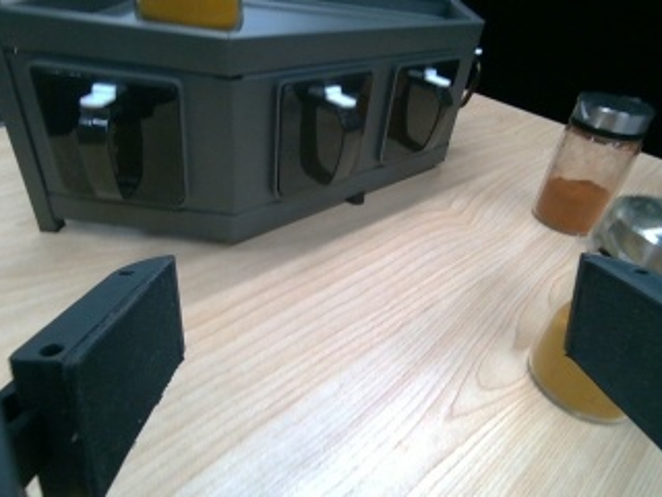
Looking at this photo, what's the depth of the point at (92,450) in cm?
around 6.5 cm
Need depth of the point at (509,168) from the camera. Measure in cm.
around 49.6 cm
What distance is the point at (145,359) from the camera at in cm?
around 8.2 cm
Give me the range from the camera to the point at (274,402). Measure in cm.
around 21.8 cm
